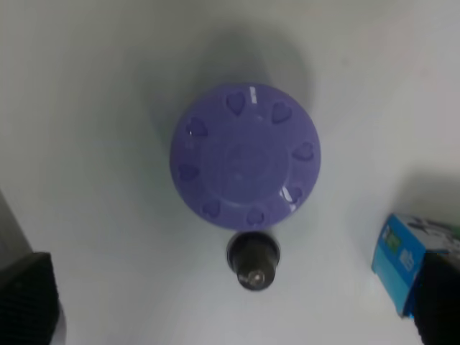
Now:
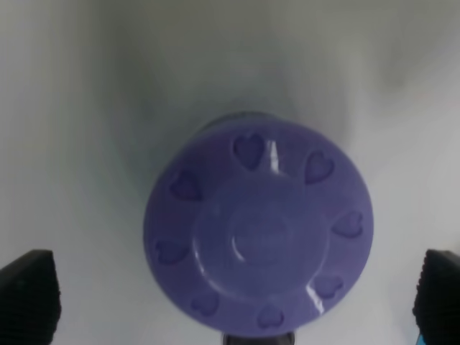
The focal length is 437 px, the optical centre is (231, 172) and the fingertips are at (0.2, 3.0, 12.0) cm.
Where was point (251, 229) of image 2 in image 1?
[239, 154]
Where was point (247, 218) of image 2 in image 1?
[236, 147]
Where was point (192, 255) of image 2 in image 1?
[202, 173]
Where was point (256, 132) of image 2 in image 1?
[240, 90]
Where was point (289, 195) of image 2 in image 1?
[262, 132]
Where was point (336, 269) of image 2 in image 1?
[296, 182]
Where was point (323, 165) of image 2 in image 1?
[284, 111]
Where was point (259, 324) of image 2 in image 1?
[248, 222]
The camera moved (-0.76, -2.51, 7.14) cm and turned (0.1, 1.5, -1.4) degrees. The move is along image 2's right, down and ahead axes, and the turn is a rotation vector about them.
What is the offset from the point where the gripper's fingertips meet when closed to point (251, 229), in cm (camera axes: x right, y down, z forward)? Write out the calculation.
Match in image 1: (239, 154)
Lens distortion: small
Corrected for the turn = (239, 154) rotated by (-0.1, -1.5, 1.4) degrees = (228, 155)
Parallax in y = 155 - 229 = -74 px
Pixels from centre = 155 - 172 = -17 px
Depth = (focal length × move down - pixels from centre × move ahead) / parallax = (437 × (-2.51) - (-17) × 7.14) / (-74) = (-1096.87 - (-121.38)) / (-74) = -975.49 / (-74) = 13.2 cm
Right of the camera = (x - centre x) × depth / focal length = (251 - 231) × 13.2 / 437 = 0.6 cm
Down from the camera = (y - centre y) × depth / focal length = (229 - 172) × 13.2 / 437 = 1.7 cm
From the fingertips = (right, down, depth) - fingertips = (0.6, 1.7, 13.2) - (0.2, 3.0, 12.0) = (0.4, -1.3, 1.2) cm
Between the fingers? no
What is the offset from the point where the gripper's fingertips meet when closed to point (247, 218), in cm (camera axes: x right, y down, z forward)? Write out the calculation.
Match in image 1: (236, 147)
Lens distortion: small
Corrected for the turn = (236, 147) rotated by (-0.1, -1.5, 1.4) degrees = (225, 148)
Parallax in y = 148 - 218 = -70 px
Pixels from centre = 148 - 172 = -24 px
Depth = (focal length × move down - pixels from centre × move ahead) / parallax = (437 × (-2.51) - (-24) × 7.14) / (-70) = (-1096.87 - (-171.36)) / (-70) = -925.51 / (-70) = 13.2 cm
Right of the camera = (x - centre x) × depth / focal length = (247 - 231) × 13.2 / 437 = 0.5 cm
Down from the camera = (y - centre y) × depth / focal length = (218 - 172) × 13.2 / 437 = 1.4 cm
From the fingertips = (right, down, depth) - fingertips = (0.5, 1.4, 13.2) - (0.2, 3.0, 12.0) = (0.3, -1.6, 1.2) cm
Between the fingers? no
